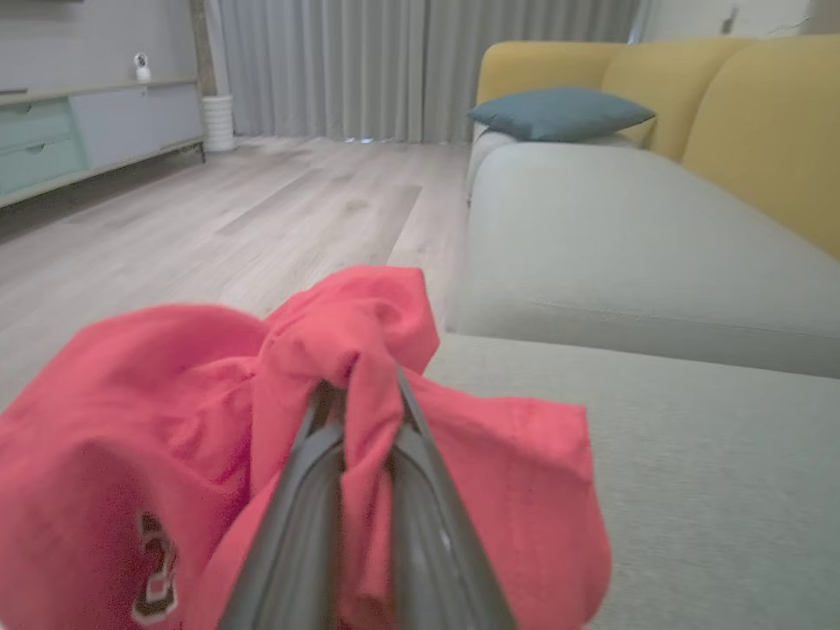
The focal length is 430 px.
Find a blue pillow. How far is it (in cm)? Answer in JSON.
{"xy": [565, 115], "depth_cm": 141.1}
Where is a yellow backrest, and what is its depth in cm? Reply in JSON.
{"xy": [806, 129], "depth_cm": 79.0}
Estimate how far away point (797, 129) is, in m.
0.81
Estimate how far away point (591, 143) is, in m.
1.44
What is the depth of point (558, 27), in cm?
289.8
